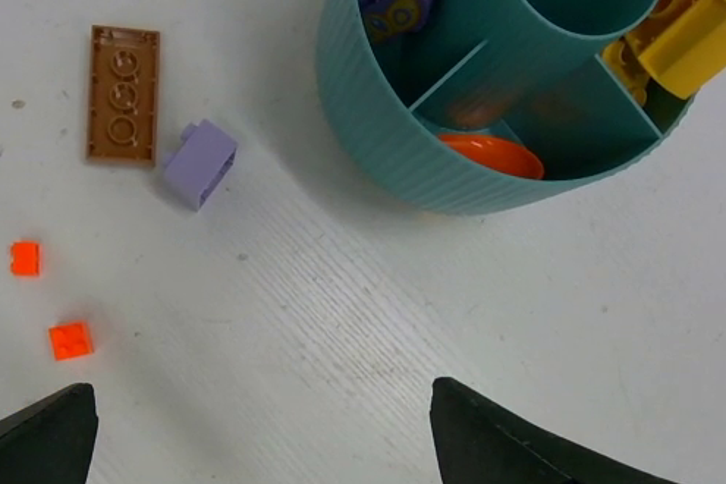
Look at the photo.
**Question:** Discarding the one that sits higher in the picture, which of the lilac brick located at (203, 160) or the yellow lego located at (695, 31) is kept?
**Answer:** The lilac brick

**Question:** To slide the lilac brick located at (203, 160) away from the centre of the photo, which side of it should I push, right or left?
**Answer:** Right

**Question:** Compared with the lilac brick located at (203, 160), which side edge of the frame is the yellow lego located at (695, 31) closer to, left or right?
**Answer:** Right

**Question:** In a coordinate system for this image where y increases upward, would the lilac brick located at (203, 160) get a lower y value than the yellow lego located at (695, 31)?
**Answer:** Yes

